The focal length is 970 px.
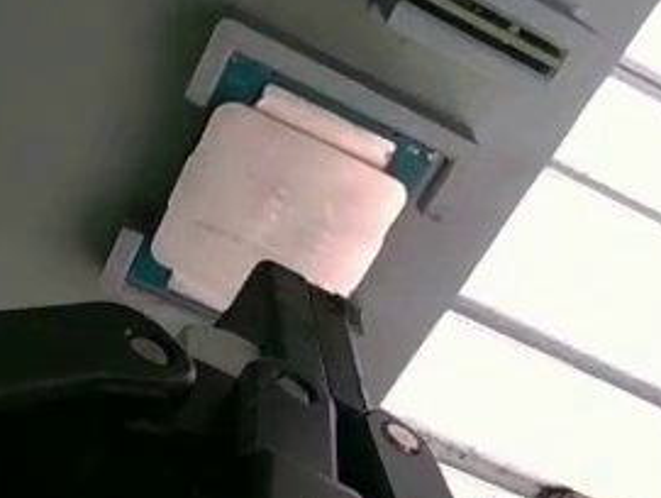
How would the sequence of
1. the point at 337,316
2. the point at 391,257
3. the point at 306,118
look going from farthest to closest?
the point at 391,257 → the point at 306,118 → the point at 337,316

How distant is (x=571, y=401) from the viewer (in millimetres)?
247

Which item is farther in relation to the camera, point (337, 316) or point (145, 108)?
point (145, 108)

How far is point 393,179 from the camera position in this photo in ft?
0.650

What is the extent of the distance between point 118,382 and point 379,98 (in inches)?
4.22

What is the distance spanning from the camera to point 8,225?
21.2 cm

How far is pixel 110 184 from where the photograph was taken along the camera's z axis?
21.0cm

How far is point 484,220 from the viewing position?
21.7cm

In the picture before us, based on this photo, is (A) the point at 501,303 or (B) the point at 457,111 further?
(A) the point at 501,303

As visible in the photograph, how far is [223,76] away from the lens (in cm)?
19.0

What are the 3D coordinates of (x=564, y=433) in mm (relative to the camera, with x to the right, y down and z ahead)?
(60, 47, 251)

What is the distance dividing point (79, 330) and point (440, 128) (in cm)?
10.8

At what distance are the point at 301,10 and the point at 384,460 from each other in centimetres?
10.8

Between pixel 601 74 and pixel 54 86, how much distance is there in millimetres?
111

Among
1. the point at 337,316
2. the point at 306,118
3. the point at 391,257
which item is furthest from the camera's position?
the point at 391,257

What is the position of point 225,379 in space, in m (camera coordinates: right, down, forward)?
(-0.014, 0.017, 0.125)

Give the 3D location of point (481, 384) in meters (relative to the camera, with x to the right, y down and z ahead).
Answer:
(0.037, 0.034, 0.243)

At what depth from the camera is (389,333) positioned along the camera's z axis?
22.7 centimetres

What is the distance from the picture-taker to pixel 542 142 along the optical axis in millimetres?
211

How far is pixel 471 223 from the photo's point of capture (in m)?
0.216

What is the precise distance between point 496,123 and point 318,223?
0.138ft

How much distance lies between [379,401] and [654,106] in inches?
3.51

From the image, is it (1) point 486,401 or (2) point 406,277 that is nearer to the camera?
(2) point 406,277
